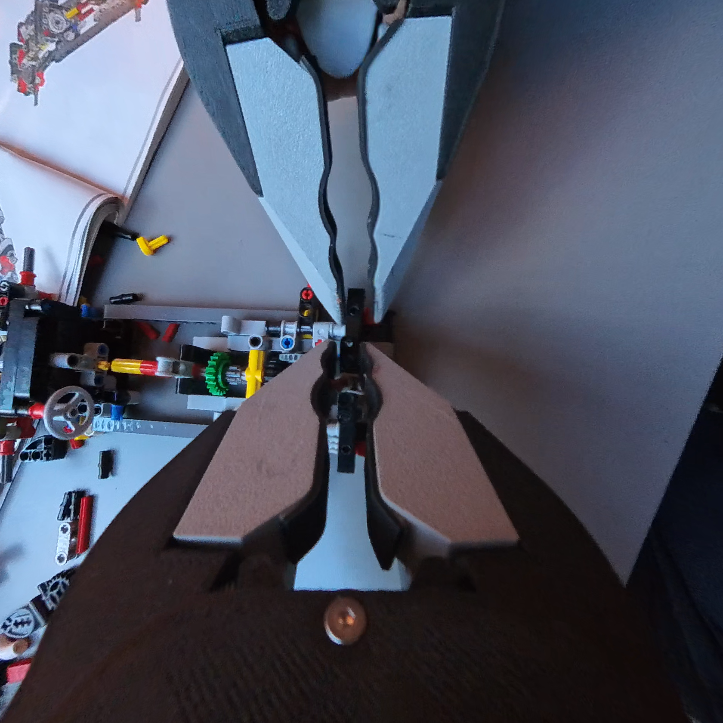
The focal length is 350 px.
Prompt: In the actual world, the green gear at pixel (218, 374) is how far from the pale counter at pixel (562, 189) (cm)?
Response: The actual distance between the green gear at pixel (218, 374) and the pale counter at pixel (562, 189) is close to 20.0 cm.

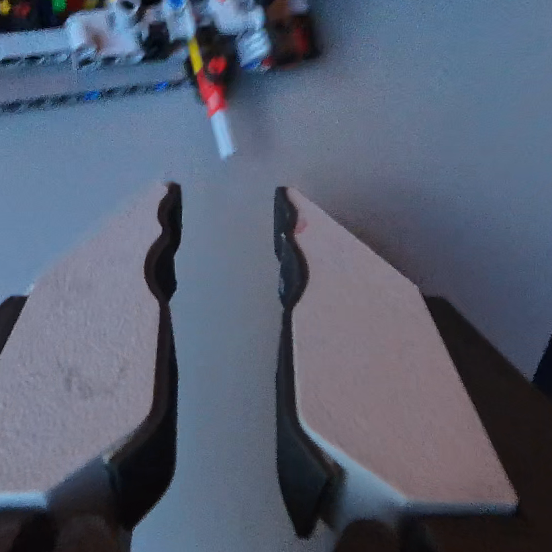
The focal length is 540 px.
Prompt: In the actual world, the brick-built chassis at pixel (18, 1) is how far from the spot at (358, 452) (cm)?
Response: The actual distance between the brick-built chassis at pixel (18, 1) and the spot at (358, 452) is close to 17.5 cm.

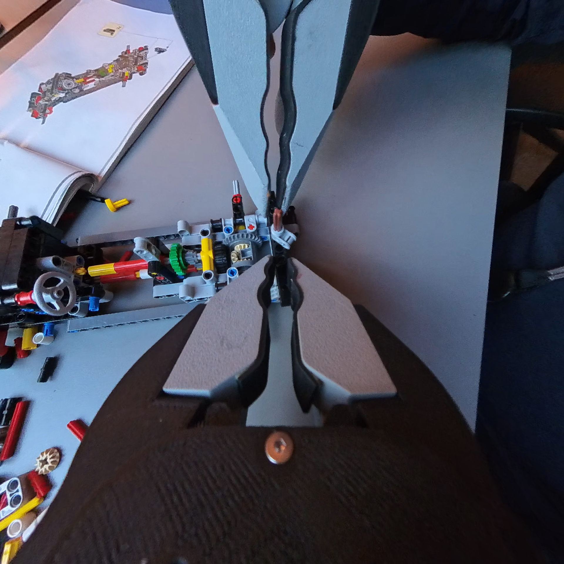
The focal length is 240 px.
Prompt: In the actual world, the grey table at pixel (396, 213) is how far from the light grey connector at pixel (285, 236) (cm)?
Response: The actual distance between the grey table at pixel (396, 213) and the light grey connector at pixel (285, 236) is close to 11.4 cm.

